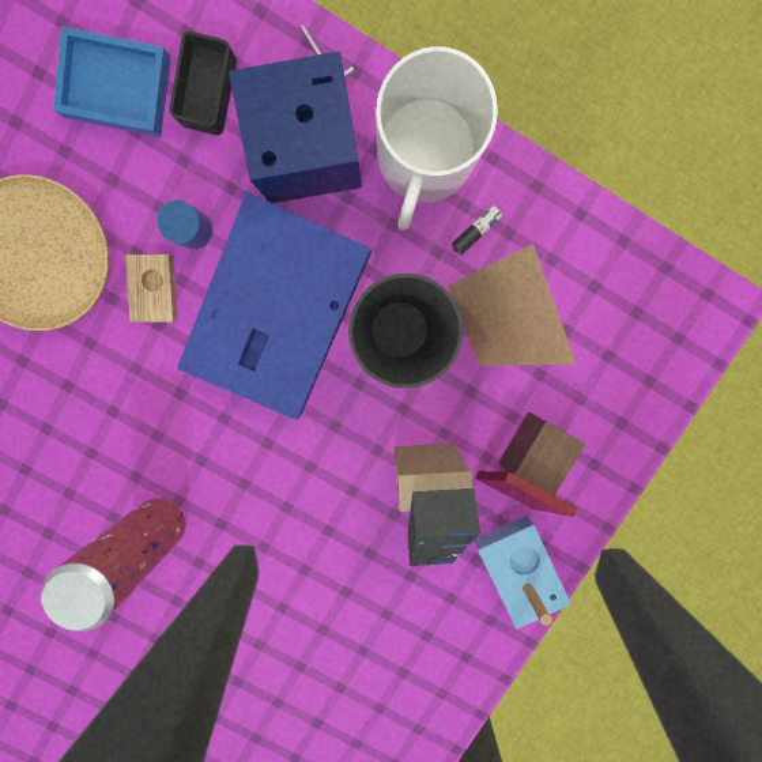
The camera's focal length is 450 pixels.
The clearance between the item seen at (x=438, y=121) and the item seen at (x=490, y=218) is 3 centimeters.
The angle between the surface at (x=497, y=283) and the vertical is 14 deg.
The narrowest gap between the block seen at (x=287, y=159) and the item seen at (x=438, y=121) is 2 centimeters.
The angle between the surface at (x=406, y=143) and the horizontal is 0 deg.
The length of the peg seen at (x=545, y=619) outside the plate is 5 centimeters.
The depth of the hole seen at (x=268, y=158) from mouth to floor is 2 centimeters.
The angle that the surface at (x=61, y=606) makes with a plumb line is 90 deg.
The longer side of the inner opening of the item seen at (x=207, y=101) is 7 centimeters.
